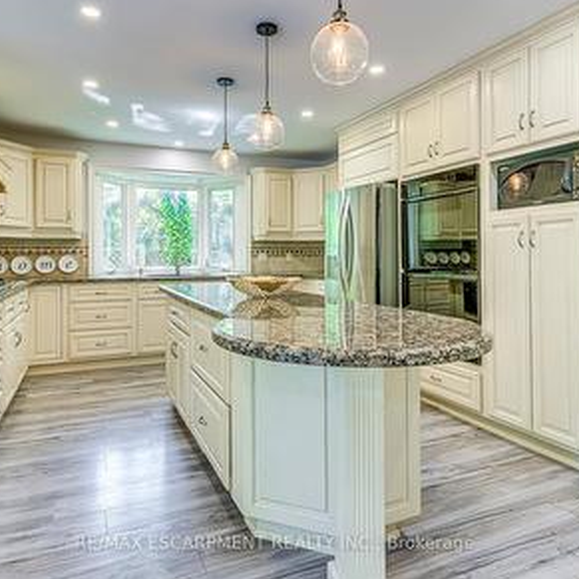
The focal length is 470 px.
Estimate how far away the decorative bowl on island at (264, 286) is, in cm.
230.8
